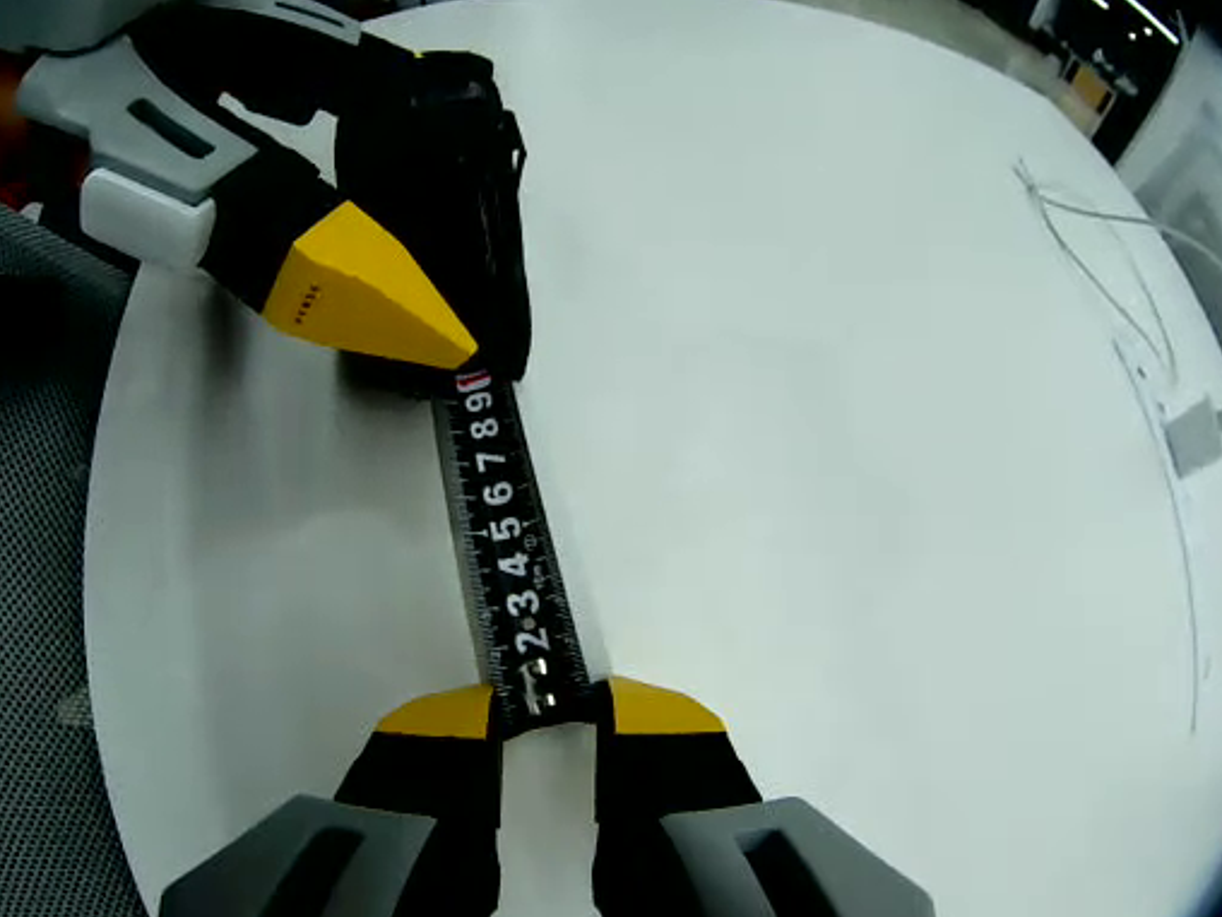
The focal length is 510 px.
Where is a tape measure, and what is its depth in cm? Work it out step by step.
Pixel: (523, 617)
Opposite edges: (460, 564), (550, 539)
Size in the image = sqrt((550 - 460)**2 + (564 - 539)**2) = 93 px
Physical size ~ 2.2 cm
Depth = focal length * physical size / size in the image = 510 * 2.2 / 93 = 12.1 cm
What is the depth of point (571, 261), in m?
0.178
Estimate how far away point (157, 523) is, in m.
0.138
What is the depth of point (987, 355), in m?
0.164
